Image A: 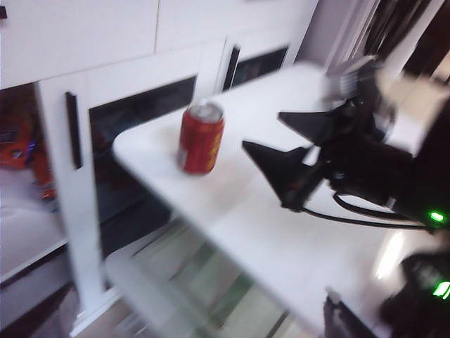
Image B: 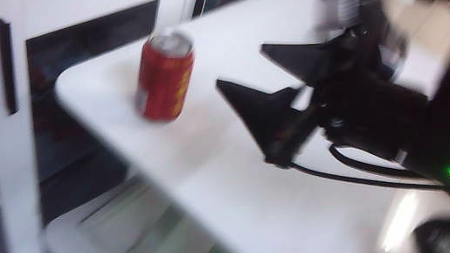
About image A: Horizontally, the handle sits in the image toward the left.
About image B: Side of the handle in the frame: left.
